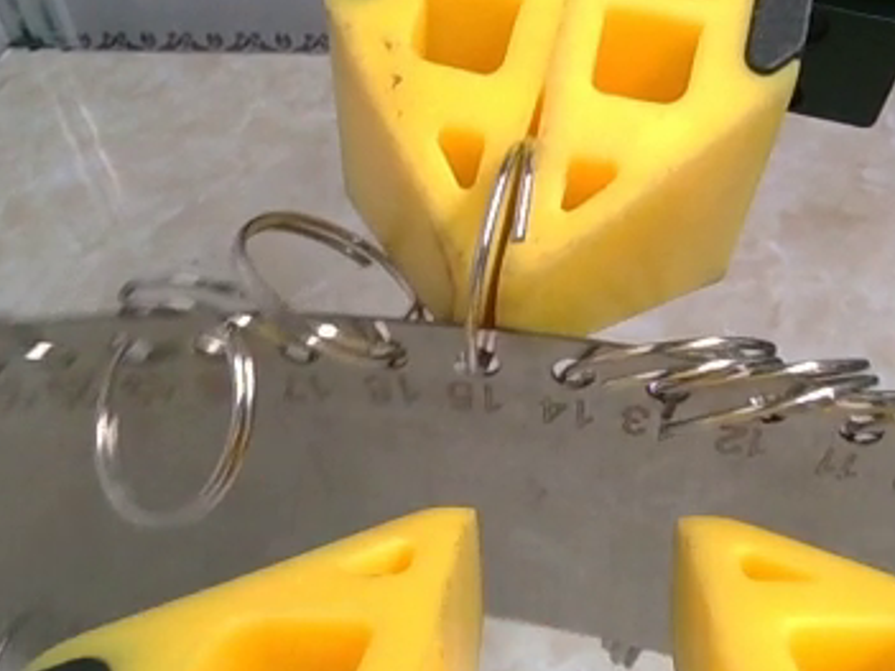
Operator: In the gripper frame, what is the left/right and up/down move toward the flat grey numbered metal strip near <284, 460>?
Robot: Left: 3 cm, up: 0 cm
